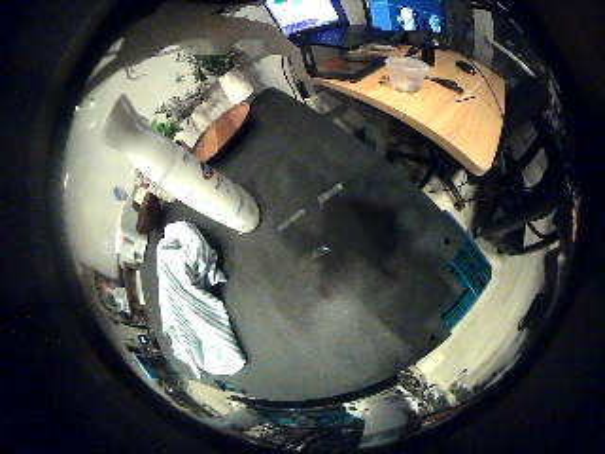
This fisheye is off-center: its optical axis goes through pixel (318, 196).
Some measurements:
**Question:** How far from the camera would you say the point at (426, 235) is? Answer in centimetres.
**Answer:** 15.3 centimetres

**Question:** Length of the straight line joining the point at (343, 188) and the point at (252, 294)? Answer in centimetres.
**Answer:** 21.6 centimetres

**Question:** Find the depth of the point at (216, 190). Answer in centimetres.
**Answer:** 15.4 centimetres

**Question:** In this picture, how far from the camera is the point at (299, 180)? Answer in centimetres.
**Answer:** 24.0 centimetres

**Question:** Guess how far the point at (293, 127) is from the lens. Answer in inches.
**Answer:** 12.4 inches

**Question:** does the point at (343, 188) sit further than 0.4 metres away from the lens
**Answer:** No

